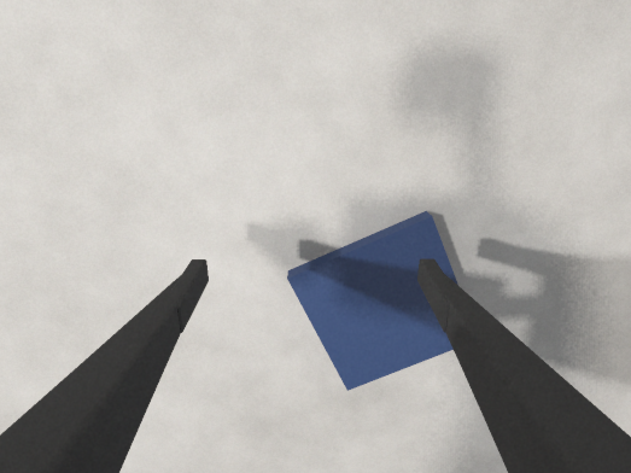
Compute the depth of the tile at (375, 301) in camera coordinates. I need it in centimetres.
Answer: ~19.5 centimetres.
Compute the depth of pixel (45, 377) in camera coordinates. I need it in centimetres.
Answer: ~21.5 centimetres.
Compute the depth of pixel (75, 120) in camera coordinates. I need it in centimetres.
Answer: ~16.7 centimetres.
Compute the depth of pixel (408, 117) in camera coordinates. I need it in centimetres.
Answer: ~17.1 centimetres.
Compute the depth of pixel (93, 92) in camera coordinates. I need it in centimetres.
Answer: ~16.3 centimetres.
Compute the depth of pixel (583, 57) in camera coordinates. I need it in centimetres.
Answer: ~16.4 centimetres.
